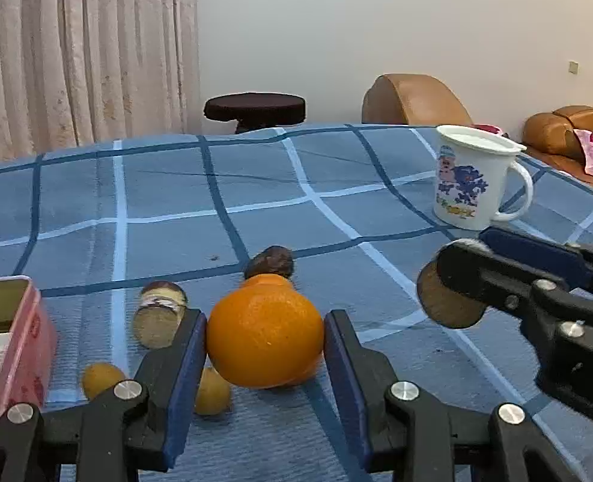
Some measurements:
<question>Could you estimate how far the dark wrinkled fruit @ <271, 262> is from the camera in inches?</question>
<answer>10.3 inches</answer>
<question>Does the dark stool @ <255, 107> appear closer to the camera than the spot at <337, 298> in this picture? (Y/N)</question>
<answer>N</answer>
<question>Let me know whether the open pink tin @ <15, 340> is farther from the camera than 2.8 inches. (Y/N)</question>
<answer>Y</answer>
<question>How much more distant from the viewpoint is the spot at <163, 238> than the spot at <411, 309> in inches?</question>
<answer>2.9 inches</answer>
